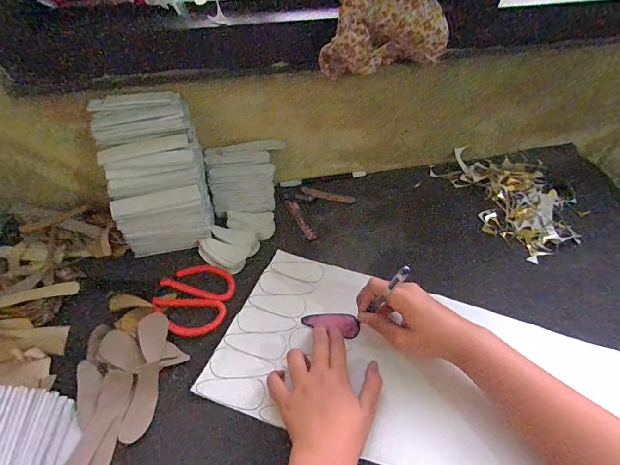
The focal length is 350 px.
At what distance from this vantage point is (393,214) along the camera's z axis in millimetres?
542

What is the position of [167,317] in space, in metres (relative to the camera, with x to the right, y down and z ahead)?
(-0.171, 0.103, 0.423)

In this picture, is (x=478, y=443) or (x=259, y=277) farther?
(x=259, y=277)

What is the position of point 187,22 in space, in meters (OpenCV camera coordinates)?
(-0.147, -0.251, 0.420)

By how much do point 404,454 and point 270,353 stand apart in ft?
0.560

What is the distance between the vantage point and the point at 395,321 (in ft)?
1.252

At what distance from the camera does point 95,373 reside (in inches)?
14.91

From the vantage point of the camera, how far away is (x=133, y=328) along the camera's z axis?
1.341 ft

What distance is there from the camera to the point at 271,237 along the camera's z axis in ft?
1.674

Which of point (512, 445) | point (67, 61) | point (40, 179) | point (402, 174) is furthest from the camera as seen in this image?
point (402, 174)

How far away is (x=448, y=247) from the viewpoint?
1.731ft

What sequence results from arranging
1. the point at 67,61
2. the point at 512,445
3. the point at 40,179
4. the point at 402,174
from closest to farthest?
the point at 512,445
the point at 67,61
the point at 40,179
the point at 402,174

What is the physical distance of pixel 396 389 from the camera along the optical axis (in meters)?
0.379

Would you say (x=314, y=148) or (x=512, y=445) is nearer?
(x=512, y=445)

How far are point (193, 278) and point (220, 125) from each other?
0.712 feet

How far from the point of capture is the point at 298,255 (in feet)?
1.632

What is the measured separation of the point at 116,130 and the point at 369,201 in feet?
1.197

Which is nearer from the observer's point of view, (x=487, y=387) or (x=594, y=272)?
(x=487, y=387)

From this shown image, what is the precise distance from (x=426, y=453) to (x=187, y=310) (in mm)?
306

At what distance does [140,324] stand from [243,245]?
0.163 m

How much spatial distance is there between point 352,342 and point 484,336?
0.468 ft

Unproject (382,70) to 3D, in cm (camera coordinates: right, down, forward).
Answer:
(9.7, -21.7, 47.1)

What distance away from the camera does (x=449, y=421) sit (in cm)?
35.9
